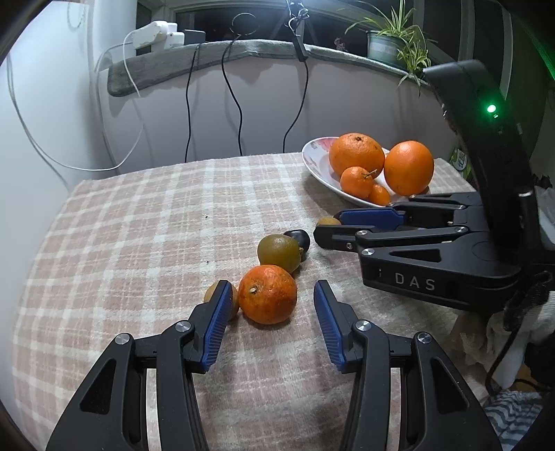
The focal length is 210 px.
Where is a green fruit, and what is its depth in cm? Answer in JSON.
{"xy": [280, 251], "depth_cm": 14.9}
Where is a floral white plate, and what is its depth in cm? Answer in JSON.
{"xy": [315, 151], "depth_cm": 27.2}
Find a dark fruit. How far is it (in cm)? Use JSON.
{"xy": [305, 243], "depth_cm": 17.3}
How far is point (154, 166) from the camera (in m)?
0.45
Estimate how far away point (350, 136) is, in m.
0.24
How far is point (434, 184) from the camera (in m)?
0.30
